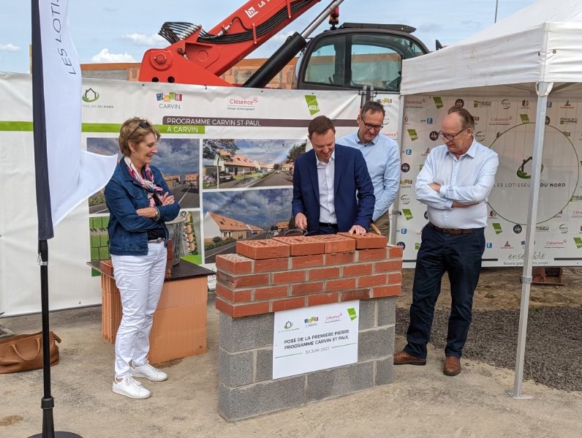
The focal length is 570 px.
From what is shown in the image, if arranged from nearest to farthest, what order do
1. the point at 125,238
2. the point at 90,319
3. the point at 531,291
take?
the point at 125,238
the point at 90,319
the point at 531,291

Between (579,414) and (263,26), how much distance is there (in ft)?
17.8

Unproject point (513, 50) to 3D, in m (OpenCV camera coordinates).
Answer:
(1.41, -1.07, 3.61)

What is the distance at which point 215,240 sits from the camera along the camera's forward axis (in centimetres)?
543

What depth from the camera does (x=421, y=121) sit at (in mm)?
5684

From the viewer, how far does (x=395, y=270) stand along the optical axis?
3701 mm

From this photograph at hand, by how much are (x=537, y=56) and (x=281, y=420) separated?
262 centimetres

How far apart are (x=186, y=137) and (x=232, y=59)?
7.07 ft

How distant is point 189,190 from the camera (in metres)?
5.26

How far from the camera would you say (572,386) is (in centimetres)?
387

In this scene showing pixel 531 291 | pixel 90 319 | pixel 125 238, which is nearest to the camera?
pixel 125 238

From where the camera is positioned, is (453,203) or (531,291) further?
(531,291)

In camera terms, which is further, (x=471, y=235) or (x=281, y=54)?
(x=281, y=54)

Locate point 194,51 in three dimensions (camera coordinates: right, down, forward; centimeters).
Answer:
(-116, -202, 688)

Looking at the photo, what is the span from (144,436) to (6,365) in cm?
143

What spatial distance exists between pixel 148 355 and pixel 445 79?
3.09m

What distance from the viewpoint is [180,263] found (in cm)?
459

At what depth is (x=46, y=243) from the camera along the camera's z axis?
267 centimetres

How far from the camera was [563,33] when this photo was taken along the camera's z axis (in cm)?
330

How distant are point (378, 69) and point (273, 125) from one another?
7.72 feet

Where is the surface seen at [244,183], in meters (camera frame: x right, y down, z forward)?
(-0.45, -0.34, 5.56)

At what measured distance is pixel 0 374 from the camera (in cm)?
394

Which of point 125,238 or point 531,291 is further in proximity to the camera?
point 531,291
